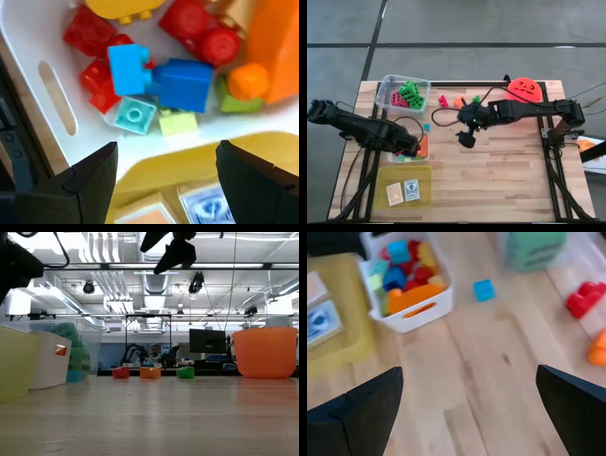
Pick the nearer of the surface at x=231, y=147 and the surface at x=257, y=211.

surface at x=257, y=211

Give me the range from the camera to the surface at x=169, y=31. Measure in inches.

6.2

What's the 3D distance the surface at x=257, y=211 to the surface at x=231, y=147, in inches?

1.2

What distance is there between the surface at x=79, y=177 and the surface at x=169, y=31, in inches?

5.1

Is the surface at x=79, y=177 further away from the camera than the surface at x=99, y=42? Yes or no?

No.

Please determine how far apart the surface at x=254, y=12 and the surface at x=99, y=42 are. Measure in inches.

4.6

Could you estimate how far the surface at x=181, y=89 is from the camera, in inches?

6.2

